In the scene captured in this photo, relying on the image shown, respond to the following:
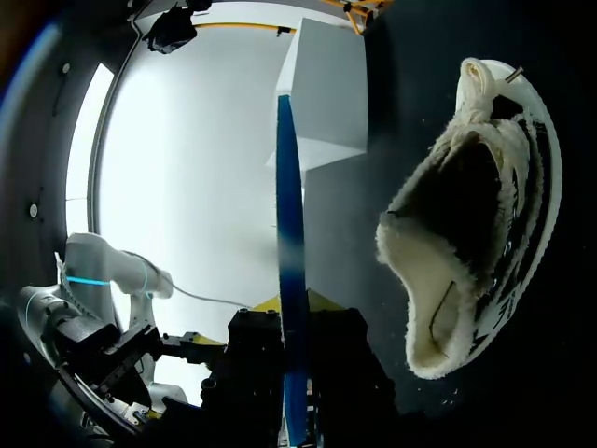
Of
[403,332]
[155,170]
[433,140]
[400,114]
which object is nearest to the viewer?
[433,140]

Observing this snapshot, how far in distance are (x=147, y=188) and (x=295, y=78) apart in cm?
88.2

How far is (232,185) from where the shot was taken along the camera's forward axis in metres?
0.837

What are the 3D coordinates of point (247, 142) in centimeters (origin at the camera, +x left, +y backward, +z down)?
(23.7, -82.2, -36.0)

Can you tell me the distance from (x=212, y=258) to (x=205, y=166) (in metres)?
0.428

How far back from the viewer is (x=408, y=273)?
0.119 metres

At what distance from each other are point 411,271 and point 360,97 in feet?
1.018

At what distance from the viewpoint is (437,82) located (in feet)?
0.469

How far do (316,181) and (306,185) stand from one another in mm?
103

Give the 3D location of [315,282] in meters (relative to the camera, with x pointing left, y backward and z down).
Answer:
(-0.043, -0.517, 0.164)

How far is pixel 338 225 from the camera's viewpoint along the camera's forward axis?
1.339ft

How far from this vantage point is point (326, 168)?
1.590 ft

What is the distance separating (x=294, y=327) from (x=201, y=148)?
36.28 inches

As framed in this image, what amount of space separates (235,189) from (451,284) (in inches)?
33.54

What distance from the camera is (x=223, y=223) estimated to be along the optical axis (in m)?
0.853

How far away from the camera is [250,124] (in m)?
0.811

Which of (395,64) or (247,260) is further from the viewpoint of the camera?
(247,260)

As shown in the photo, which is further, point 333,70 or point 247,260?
point 247,260

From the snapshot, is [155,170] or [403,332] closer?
[403,332]

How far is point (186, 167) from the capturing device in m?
0.777

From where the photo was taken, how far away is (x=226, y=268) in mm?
886

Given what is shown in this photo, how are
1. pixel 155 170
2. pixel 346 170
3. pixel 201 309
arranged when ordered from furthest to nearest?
pixel 201 309 > pixel 155 170 > pixel 346 170

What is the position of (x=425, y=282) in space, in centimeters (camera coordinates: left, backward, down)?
(-9.5, -12.2, 4.6)
